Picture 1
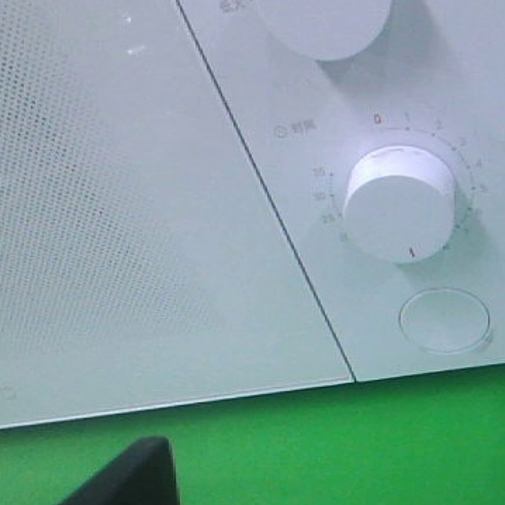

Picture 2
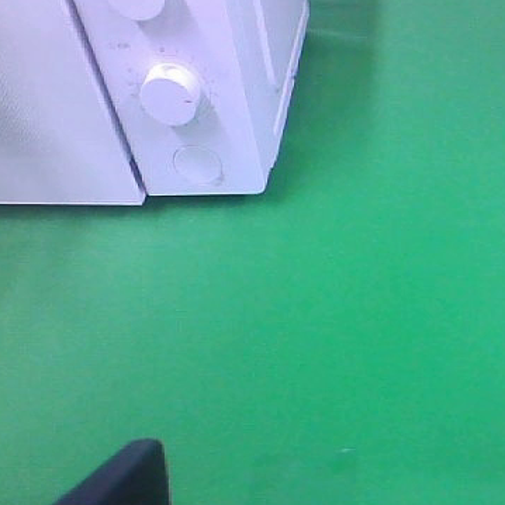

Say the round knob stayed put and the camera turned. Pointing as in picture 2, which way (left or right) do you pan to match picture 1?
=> left
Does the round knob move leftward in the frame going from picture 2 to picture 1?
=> no
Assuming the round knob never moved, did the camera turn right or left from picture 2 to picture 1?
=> left
